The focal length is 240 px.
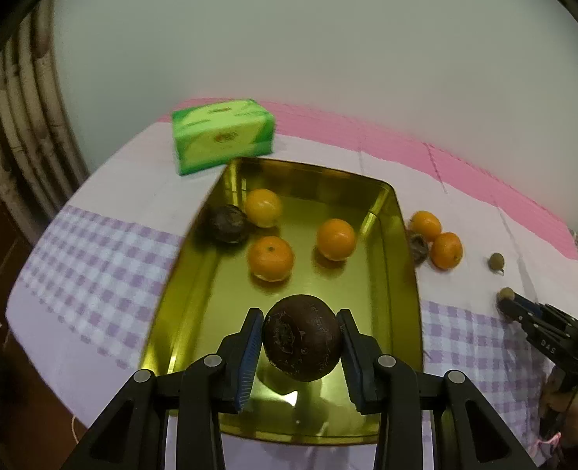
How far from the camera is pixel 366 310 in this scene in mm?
193

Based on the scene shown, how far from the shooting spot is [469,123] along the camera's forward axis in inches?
14.11

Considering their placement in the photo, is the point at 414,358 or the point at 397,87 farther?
the point at 397,87

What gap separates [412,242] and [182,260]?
0.213 meters

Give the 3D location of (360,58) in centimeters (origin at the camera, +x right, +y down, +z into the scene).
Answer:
(13.1, -34.0, 35.3)

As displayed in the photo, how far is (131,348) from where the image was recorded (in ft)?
0.490

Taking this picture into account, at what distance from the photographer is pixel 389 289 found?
0.665 ft

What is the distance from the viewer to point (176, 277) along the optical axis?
15.3 cm

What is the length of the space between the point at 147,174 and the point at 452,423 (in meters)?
0.374

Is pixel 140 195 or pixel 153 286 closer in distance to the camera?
pixel 153 286

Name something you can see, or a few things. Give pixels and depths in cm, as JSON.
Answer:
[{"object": "green tissue box", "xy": [223, 135], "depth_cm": 27.4}, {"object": "dark brown wrinkled fruit", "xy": [302, 336], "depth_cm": 8.9}, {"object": "gold tray", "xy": [399, 301], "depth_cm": 17.9}, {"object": "small dark wrinkled fruit", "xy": [417, 249], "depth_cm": 22.0}]

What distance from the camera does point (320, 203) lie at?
270 mm

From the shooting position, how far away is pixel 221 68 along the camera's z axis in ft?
1.393

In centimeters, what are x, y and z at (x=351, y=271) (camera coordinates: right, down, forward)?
(5.9, 3.4, 21.8)

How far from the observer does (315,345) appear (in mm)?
88

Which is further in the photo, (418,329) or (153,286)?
(153,286)

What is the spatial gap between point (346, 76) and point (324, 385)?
494 millimetres

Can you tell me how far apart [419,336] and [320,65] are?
47.6cm
